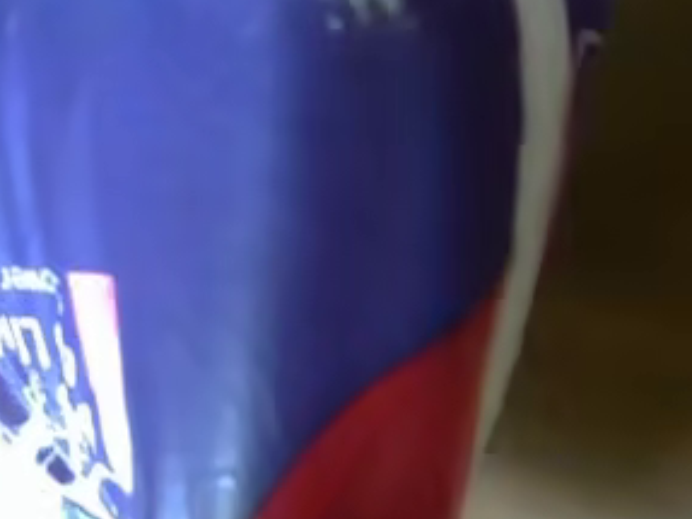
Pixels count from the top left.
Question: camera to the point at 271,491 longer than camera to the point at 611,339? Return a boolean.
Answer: false

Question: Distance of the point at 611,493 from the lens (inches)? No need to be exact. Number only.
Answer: 5

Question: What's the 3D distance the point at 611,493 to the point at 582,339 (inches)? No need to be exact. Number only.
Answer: 1

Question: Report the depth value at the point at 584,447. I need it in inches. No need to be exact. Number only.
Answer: 5

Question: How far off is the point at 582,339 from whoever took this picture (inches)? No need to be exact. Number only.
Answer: 5

